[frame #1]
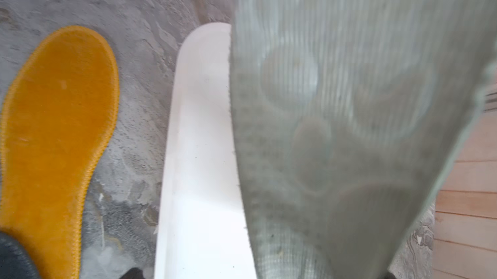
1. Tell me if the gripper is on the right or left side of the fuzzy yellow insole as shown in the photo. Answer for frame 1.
right
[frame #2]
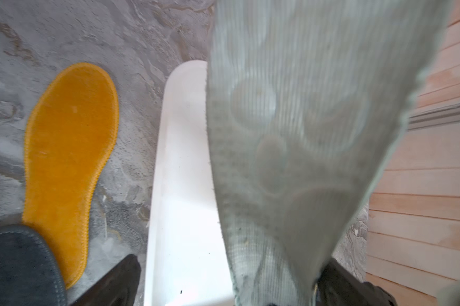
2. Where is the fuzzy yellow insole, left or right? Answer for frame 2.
left
